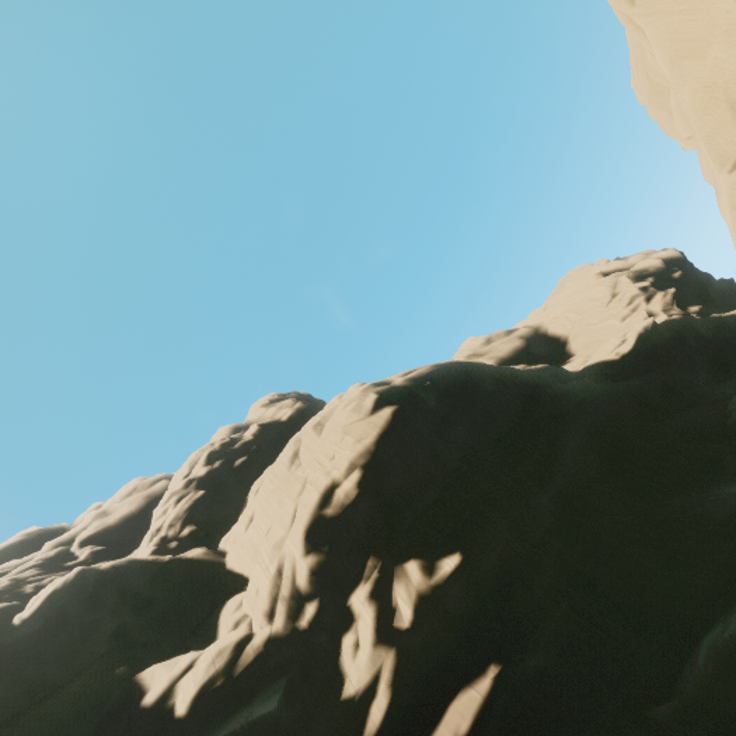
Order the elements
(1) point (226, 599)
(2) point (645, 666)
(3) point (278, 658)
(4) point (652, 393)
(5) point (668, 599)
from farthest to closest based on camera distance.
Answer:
(4) point (652, 393)
(1) point (226, 599)
(3) point (278, 658)
(5) point (668, 599)
(2) point (645, 666)

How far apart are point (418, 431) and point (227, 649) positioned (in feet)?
71.5

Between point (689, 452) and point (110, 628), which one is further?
point (110, 628)

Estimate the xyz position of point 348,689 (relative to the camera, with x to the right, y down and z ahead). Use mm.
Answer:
(-1282, 19385, 26645)

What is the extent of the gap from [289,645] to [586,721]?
1824cm

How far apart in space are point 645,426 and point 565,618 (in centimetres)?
2114

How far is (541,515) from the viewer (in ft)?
112

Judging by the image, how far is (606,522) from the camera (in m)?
33.1

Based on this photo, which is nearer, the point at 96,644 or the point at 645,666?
the point at 645,666

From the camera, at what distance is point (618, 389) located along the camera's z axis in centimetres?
4542

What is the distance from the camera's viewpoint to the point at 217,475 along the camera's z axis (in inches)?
2205

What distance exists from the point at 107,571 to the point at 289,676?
23948 mm

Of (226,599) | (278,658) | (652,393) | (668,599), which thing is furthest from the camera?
(652,393)

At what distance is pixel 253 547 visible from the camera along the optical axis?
3957 cm

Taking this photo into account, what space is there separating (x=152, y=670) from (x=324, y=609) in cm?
1474

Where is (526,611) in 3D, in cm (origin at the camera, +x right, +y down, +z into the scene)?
(950, 1487, 2765)

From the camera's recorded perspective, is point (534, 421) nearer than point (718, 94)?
No

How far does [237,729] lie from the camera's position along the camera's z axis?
94.5 feet

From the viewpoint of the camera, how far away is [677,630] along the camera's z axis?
83.2 ft

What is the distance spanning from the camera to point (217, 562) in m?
42.9

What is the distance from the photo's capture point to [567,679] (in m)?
26.0

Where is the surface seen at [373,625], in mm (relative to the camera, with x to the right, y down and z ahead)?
(248, 16558, 28489)

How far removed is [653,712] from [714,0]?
31.6m
